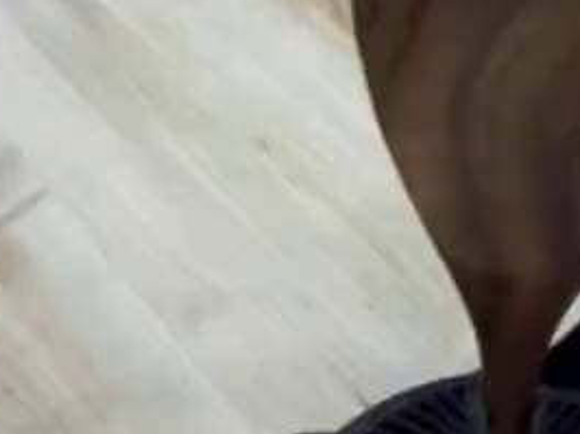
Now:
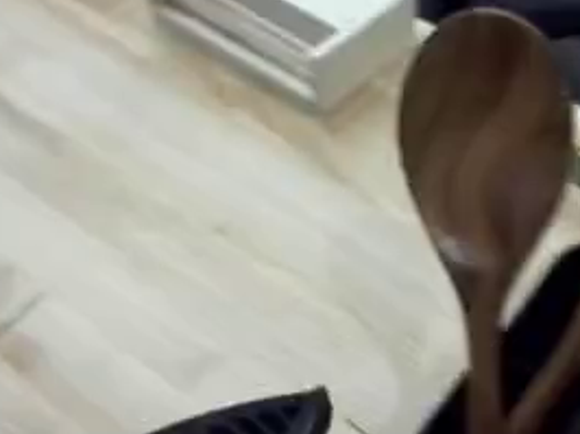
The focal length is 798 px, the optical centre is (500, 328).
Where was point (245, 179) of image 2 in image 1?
[301, 84]
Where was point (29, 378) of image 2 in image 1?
[7, 291]
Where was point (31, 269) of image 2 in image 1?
[38, 161]
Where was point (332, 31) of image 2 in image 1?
out of view
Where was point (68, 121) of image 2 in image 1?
out of view
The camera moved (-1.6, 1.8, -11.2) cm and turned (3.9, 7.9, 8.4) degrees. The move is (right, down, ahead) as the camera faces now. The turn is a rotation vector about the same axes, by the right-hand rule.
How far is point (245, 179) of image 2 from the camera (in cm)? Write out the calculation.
Same point in image 1: (301, 84)
Lens distortion: small
Corrected for the turn = (301, 84) rotated by (-3.9, -7.9, -8.4) degrees = (153, 173)
Disparity in x = 153 − 245 = -92 px
Pixels from centre = 153 − 500 = -347 px
Depth = (focal length × move right − pixels from centre × move ahead) ÷ disparity = (798 × (-1.6) − (-347) × (-11.2)) ÷ (-92) = (-1276.8 − 3886.4) ÷ (-92) = -5163.2 ÷ (-92) = 56.1 cm
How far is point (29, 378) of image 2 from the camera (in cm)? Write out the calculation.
Same point in image 1: (7, 291)
Lens distortion: small
Corrected for the turn = (7, 291) rotated by (-3.9, -7.9, -8.4) degrees = (-157, 433)
Disparity in x = -157 − 29 = -186 px
Pixels from centre = -157 − 500 = -657 px
Depth = (focal length × move right − pixels from centre × move ahead) ÷ disparity = (798 × (-1.6) − (-657) × (-11.2)) ÷ (-186) = (-1276.8 − 7358.4) ÷ (-186) = -8635.2 ÷ (-186) = 46.4 cm
